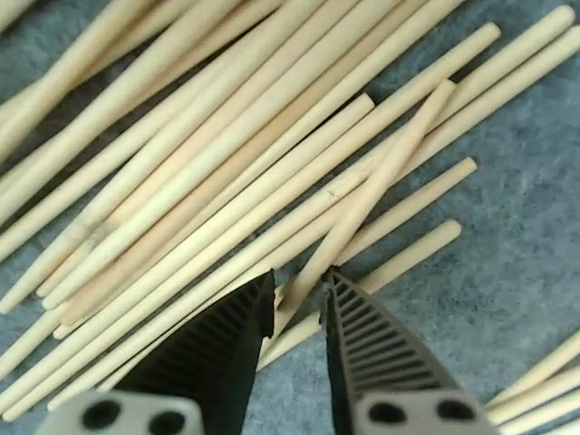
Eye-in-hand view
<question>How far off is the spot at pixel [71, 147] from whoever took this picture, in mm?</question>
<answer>Approximately 106 millimeters.</answer>
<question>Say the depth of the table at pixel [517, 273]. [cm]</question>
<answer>It's about 13.1 centimeters away.</answer>
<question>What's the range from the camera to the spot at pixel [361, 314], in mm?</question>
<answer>106 millimeters.</answer>
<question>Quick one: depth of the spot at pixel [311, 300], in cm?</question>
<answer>Around 13.7 centimeters.</answer>
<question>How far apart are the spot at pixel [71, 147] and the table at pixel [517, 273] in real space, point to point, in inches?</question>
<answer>They're about 5.4 inches apart.</answer>
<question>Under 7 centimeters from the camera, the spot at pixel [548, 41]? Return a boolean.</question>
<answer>False</answer>
